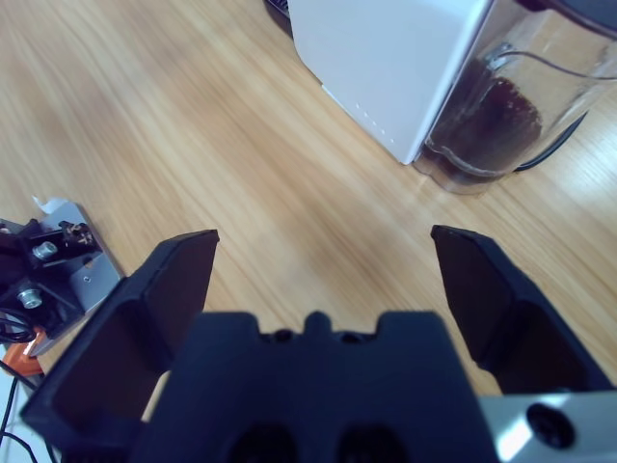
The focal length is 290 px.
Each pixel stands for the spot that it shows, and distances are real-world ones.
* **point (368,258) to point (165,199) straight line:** 20.4 cm
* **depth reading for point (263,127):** 29.1 cm
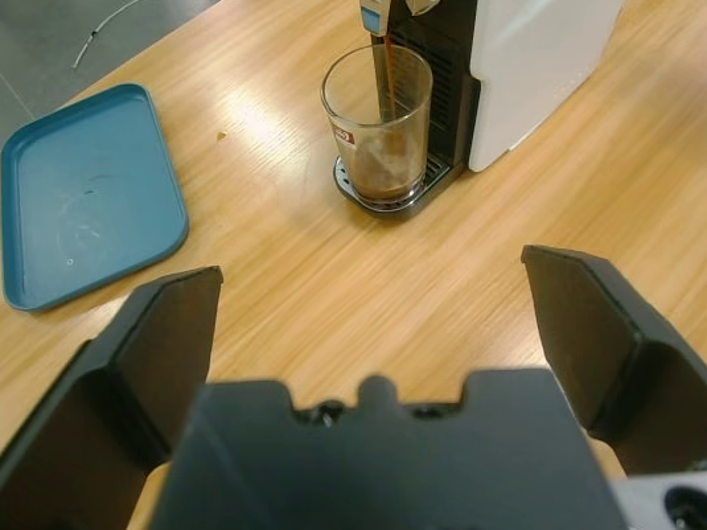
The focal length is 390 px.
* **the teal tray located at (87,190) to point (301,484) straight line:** 45.0 cm
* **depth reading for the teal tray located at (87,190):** 40.2 cm
